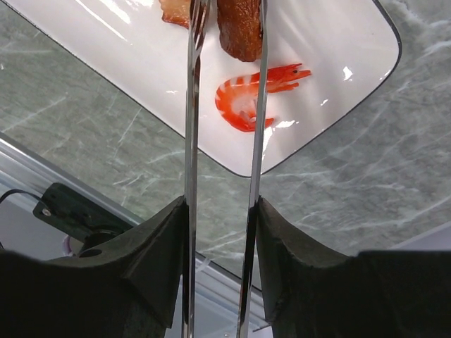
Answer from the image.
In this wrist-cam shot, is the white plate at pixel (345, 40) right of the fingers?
Yes.
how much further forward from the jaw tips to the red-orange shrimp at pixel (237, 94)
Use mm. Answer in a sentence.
For the fingertips to be even with the red-orange shrimp at pixel (237, 94), the arm must advance 95 millimetres.
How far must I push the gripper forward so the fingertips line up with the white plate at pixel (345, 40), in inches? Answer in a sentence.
The forward offset of the white plate at pixel (345, 40) from the gripper's fingertips along the approach axis is 3.8 inches.
